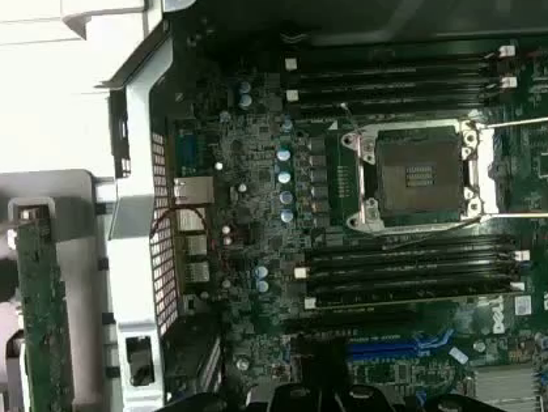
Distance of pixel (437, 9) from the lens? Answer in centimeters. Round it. Roughly 29 centimeters
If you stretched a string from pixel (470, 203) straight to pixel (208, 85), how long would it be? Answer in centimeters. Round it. Roughly 20 centimeters
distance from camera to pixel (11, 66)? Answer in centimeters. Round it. Roughly 37 centimeters
